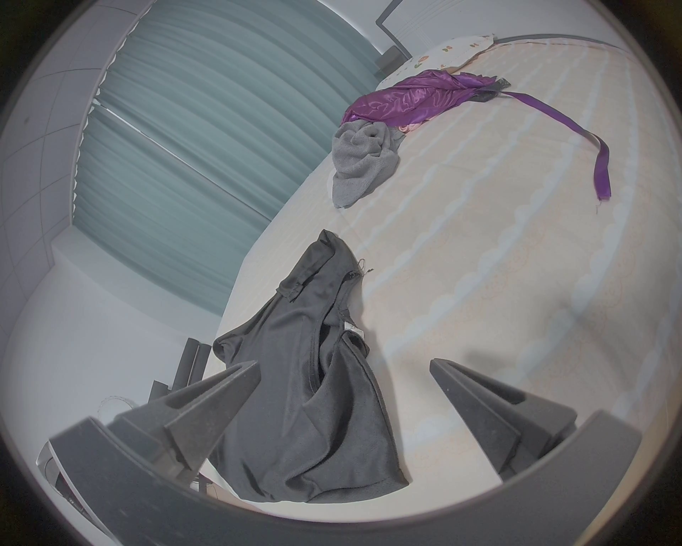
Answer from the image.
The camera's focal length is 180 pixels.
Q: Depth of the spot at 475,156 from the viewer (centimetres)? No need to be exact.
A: 18 centimetres
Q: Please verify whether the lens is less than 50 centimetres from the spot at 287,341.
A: yes
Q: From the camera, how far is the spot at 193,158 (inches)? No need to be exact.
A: 44 inches
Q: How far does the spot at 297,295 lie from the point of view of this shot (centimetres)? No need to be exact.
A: 35 centimetres
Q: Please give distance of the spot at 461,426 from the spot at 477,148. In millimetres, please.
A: 311 millimetres
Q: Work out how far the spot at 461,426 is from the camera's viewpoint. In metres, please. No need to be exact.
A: 0.09 metres
